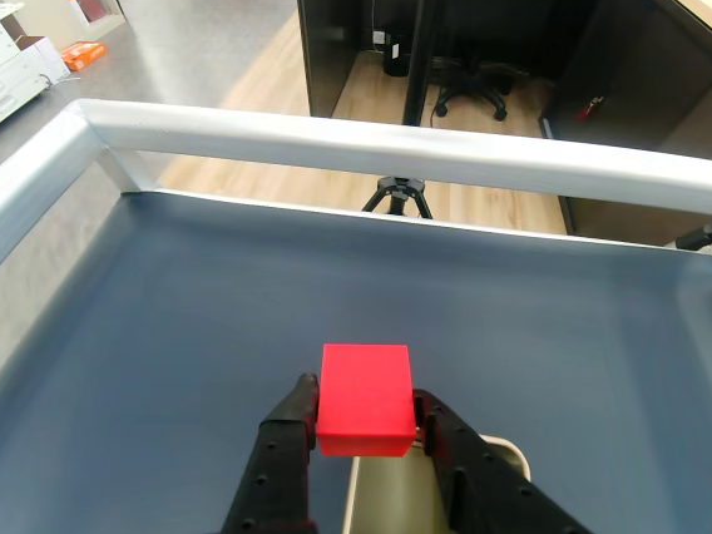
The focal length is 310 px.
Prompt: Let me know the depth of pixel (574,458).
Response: 229 mm

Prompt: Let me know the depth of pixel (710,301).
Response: 298 mm

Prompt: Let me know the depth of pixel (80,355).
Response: 261 mm

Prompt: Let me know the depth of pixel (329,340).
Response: 273 mm

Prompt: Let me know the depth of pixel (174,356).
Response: 264 mm

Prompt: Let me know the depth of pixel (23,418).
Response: 234 mm

